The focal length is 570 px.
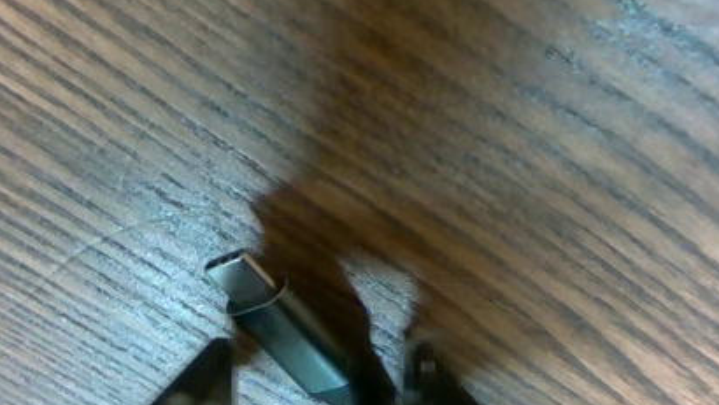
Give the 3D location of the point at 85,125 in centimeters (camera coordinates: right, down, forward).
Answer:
(-4.3, -1.2, 8.5)

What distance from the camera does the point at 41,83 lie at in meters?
0.083

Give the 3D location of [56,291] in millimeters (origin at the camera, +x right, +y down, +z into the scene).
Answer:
(-53, 16, 98)

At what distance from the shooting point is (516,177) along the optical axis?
0.084 m

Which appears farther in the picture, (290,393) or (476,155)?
(290,393)

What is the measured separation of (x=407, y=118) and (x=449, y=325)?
3.5 centimetres

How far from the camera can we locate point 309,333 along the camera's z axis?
9.1cm

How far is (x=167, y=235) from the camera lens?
0.301ft

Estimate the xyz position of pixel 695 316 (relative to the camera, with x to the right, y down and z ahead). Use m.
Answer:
(0.051, 0.017, 0.090)

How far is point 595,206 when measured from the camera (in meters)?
0.084

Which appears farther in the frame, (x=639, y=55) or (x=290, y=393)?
(x=290, y=393)

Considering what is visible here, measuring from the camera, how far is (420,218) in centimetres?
8.7

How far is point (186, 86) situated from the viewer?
0.268 ft

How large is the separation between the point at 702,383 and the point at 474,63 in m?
0.064

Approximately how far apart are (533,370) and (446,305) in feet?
0.062

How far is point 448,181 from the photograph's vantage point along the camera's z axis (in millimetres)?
84

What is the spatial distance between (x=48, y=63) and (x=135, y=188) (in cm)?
2.3

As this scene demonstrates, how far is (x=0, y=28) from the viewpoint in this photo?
0.080m

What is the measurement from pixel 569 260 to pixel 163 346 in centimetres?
6.9
